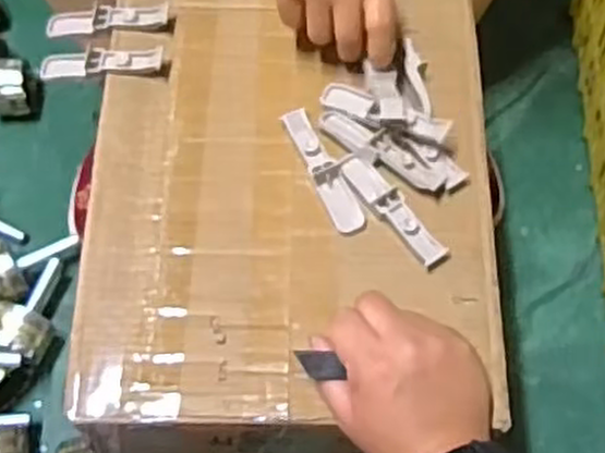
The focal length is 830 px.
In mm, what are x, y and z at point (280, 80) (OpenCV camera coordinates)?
(-16, -109, 623)

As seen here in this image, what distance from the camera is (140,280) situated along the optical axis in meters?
0.552

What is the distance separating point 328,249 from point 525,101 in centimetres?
52.5

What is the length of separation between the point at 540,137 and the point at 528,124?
21mm

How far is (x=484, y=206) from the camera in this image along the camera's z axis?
0.581 m

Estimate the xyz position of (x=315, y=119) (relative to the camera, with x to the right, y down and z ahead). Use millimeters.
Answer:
(10, -78, 607)

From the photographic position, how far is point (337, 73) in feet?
2.075

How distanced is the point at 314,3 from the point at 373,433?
29.2 cm

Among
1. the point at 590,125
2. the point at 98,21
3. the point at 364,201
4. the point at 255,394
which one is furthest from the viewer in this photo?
the point at 590,125

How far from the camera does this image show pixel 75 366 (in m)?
0.519

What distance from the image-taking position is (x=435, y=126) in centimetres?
57.7

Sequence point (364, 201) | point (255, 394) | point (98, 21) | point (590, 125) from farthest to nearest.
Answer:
1. point (590, 125)
2. point (98, 21)
3. point (364, 201)
4. point (255, 394)

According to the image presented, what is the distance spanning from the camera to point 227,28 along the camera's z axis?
2.101 ft

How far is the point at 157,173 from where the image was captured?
590mm

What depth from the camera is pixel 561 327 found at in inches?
34.52

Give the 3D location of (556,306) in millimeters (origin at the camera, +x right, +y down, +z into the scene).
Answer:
(273, 86, 887)

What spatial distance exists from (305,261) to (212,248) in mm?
65

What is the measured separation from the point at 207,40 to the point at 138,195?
0.450 ft

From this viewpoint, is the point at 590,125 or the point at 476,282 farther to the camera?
the point at 590,125

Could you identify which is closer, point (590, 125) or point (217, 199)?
point (217, 199)

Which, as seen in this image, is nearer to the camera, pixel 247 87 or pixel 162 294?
pixel 162 294

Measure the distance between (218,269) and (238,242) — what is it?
2.4 cm

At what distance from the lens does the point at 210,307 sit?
54.5 cm
